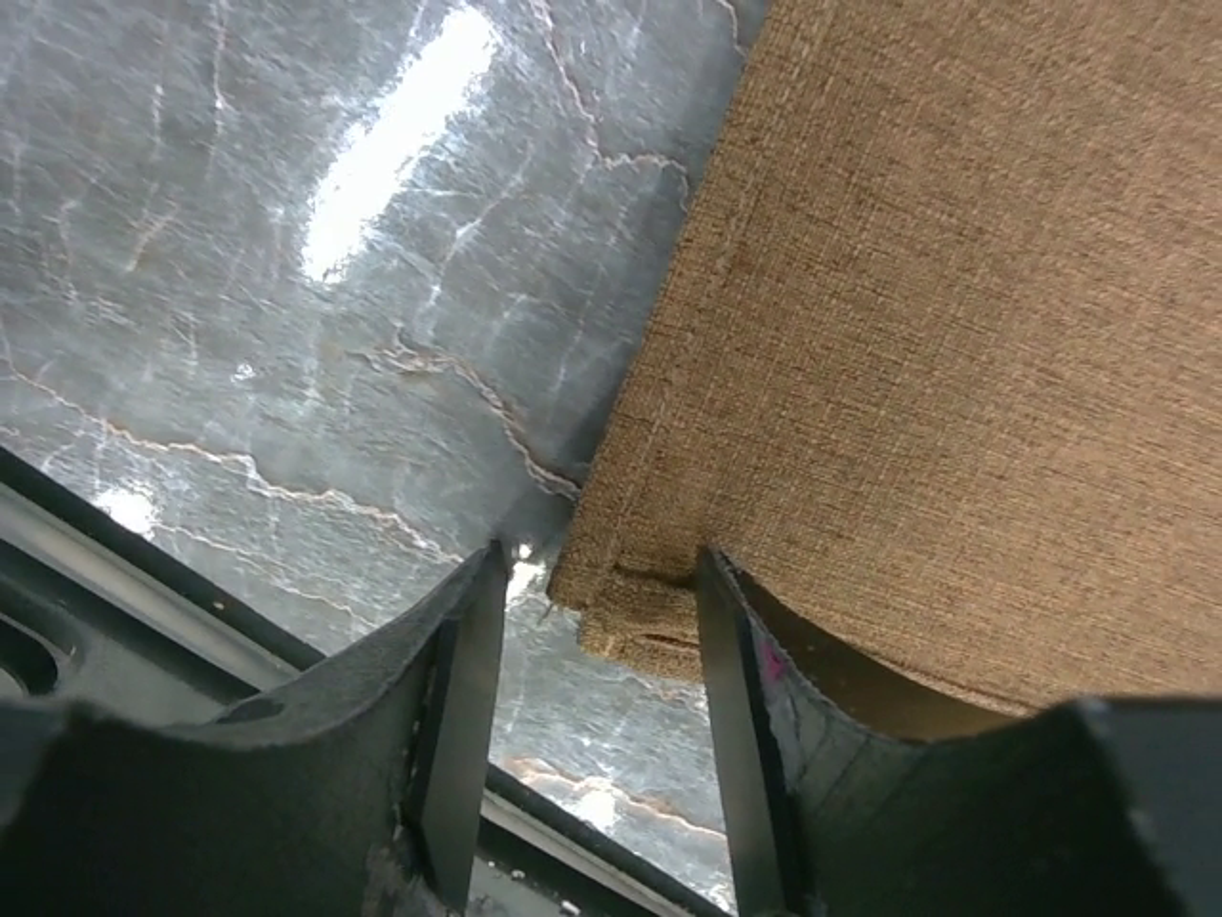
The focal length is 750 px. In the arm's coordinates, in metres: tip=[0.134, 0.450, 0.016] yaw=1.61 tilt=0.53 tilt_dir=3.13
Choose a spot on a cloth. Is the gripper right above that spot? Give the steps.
Cloth: pixel (923, 386)
Where the gripper would land: (597, 562)
Error right in the picture ≈ 0.061 m
Error up in the picture ≈ 0.036 m
Picture right, in the arm's axes = (cos(yaw), sin(yaw)) = (cos(1.61), sin(1.61)) = (-0.039, 0.999)
Picture up, in the arm's axes = (-sin(yaw), cos(yaw)) = (-0.999, -0.039)
Move = error right × picture right + error up × picture up = 0.061 × (-0.039, 0.999) + 0.036 × (-0.999, -0.039) = (-0.038, 0.060) m
Target = tip + move = (0.134, 0.450) + (-0.038, 0.060) = (0.096, 0.510) m
Length of the move = √((-0.038)² + 0.060²) = 0.071 m
Lined up (within 0.02 m)? 0.071 ≥ 0.02, so no
